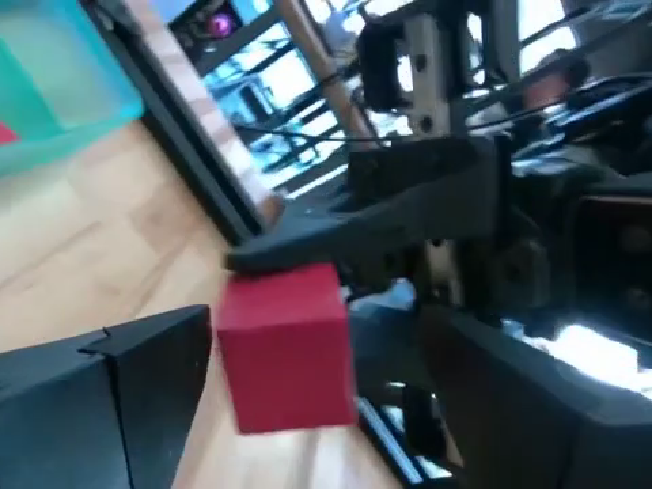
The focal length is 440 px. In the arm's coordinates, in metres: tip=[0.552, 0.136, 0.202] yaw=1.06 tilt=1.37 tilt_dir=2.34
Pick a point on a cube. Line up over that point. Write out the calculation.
Cube: pixel (285, 345)
Spot straight below the gripper: left of the picture
Error right in the picture ≈ -0.012 m, ignoring height (the point only appears right of the landing spot because of the viewpoint)
Error up in the picture ≈ -0.012 m
Picture right, in the arm's axes = (cos(yaw), sin(yaw)) = (cos(1.06), sin(1.06)) = (0.489, 0.872)
Picture up, in the arm's axes = (-sin(yaw), cos(yaw)) = (-0.872, 0.489)
Move = error right × picture right + error up × picture up = -0.012 × (0.489, 0.872) + (-0.012) × (-0.872, 0.489) = (0.005, -0.016) m
New position = tip + move = (0.552, 0.136) + (0.005, -0.016) = (0.557, 0.120) m
Distance to move = √(0.005² + (-0.016)²) = 0.017 m
Lined up before the move (within 0.02 m)? 0.017 < 0.02, so yes
